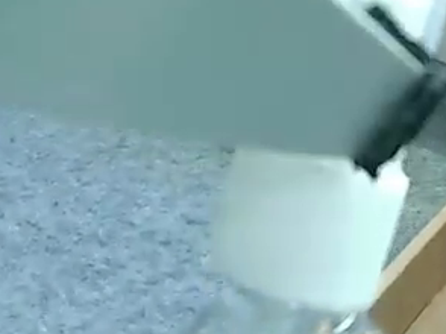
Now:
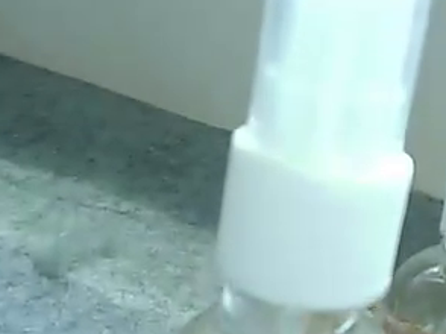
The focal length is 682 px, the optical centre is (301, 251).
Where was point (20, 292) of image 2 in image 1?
[209, 163]
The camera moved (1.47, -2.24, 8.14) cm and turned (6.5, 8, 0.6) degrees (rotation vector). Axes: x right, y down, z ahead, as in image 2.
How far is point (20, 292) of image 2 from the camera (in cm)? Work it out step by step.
Match in image 1: (209, 163)
Lens distortion: small
With the camera's turn undone = (209, 163) rotated by (-6.5, -8, -0.6) degrees = (110, 241)
Parallax in x = 110 - 20 = 90 px
Pixels from centre = 110 - 301 = -191 px
Depth = (focal length * move right - pixels from centre * move ahead) / parallax = (682 * 1.47 - (-191) * 8.14) / 90 = (1002.54 - (-1554.74)) / 90 = 2557.28 / 90 = 28.4 cm
